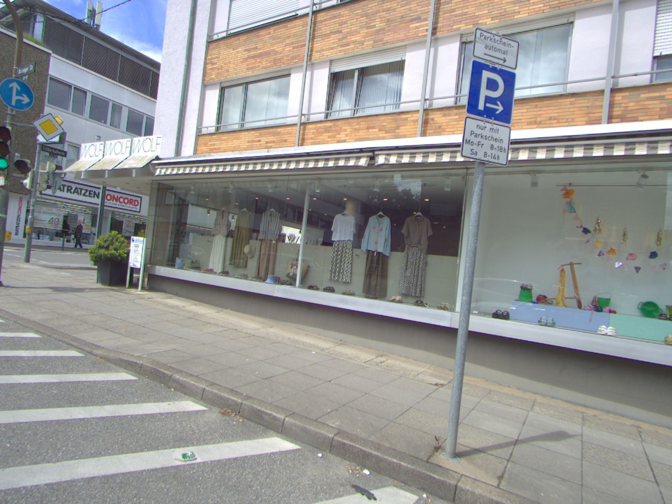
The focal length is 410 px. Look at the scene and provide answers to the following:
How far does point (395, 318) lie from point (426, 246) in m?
1.32

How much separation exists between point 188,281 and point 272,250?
2129 millimetres

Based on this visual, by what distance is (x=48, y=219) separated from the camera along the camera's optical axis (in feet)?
82.7

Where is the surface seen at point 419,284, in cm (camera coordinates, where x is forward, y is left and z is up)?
(694, -140, -52)

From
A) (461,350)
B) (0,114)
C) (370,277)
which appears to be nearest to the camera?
(461,350)

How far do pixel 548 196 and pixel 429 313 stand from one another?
2.59 metres

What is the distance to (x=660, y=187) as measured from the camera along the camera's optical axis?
5.63 m

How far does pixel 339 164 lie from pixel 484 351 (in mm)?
3416

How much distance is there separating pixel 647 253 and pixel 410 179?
11.4ft

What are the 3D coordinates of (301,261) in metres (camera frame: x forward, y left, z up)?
(8.02, 0.67, -0.18)

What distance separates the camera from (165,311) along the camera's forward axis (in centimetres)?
780

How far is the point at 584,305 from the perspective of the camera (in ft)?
19.7

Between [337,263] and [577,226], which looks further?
[337,263]

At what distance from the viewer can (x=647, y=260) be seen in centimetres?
567

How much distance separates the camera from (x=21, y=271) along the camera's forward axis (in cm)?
1110

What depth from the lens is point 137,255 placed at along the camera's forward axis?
385 inches

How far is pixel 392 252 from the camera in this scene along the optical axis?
7.35 m

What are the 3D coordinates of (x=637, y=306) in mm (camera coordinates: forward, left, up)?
(5673, -4160, -722)

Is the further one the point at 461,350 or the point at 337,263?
the point at 337,263

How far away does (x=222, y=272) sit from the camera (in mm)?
9226

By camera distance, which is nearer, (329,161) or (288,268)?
(329,161)

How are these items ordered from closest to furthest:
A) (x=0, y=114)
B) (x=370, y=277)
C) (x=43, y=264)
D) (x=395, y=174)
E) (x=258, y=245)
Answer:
1. (x=395, y=174)
2. (x=370, y=277)
3. (x=258, y=245)
4. (x=43, y=264)
5. (x=0, y=114)

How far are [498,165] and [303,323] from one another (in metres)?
4.96
